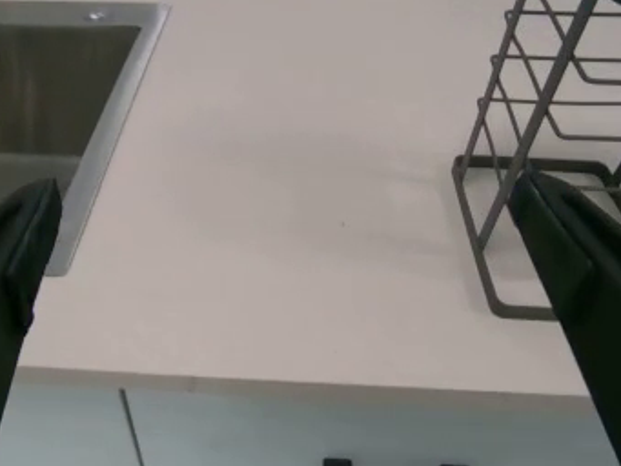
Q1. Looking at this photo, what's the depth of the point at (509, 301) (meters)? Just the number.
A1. 0.378

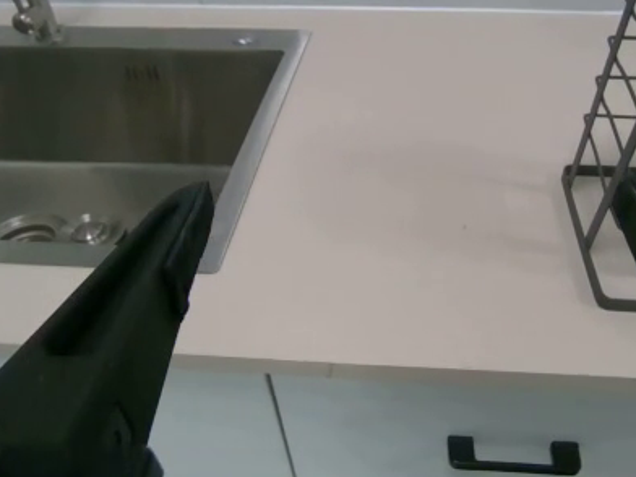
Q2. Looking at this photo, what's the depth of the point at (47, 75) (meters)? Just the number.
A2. 0.700

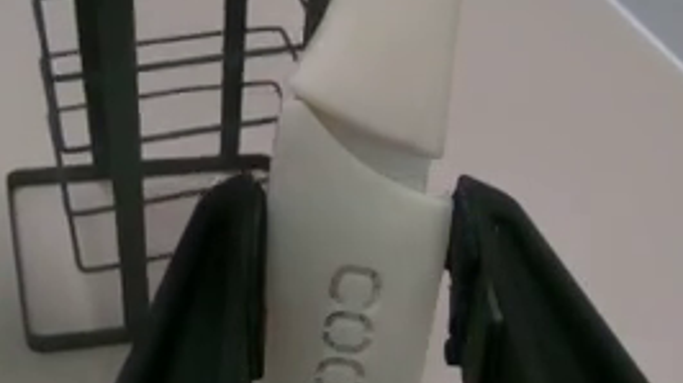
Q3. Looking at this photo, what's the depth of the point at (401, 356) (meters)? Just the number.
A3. 0.121

